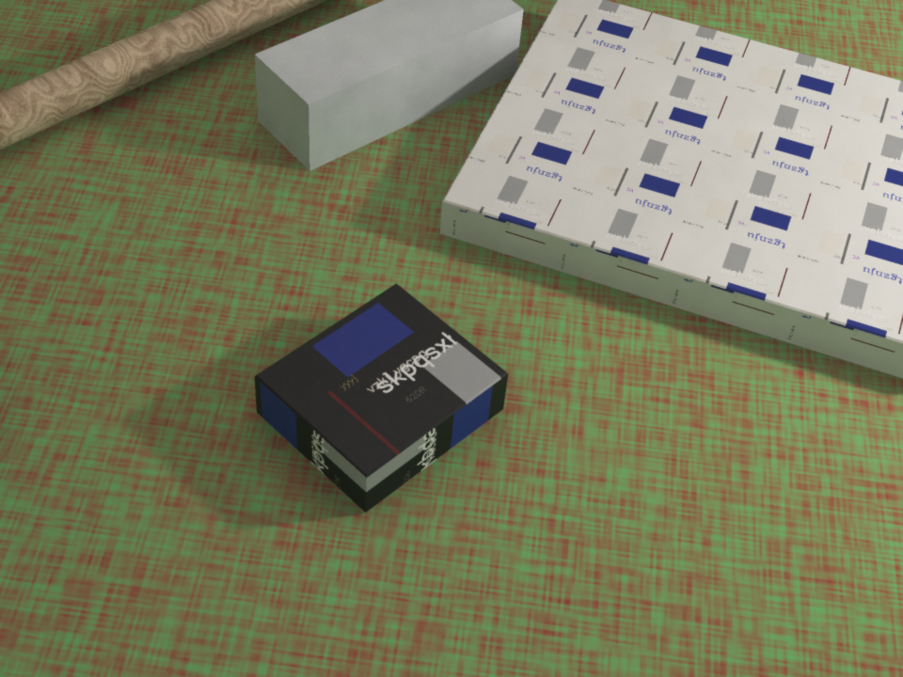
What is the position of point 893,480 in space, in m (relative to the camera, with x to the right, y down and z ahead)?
(0.189, 0.061, 0.612)

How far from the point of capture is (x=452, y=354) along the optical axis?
60.9 cm

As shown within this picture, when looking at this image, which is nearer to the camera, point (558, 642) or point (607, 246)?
point (558, 642)

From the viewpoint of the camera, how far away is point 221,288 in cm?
66.1

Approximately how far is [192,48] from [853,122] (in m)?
0.344

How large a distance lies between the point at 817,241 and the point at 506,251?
0.480ft

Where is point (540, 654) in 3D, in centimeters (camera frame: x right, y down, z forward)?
(3.4, 12.1, 54.7)

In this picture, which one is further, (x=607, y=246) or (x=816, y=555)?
(x=607, y=246)

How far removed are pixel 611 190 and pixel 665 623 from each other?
22.3 centimetres

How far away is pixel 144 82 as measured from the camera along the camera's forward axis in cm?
74.3

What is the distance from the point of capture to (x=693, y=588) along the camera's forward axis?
22.47 inches

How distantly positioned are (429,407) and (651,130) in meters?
0.215

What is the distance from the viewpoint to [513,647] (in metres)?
0.548

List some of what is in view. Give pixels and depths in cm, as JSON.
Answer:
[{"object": "block", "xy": [382, 71], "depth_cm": 70.4}]

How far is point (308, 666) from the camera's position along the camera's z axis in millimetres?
538

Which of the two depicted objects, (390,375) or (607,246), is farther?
(607,246)

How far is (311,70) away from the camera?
701 millimetres

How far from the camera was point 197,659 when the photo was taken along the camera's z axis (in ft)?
1.761
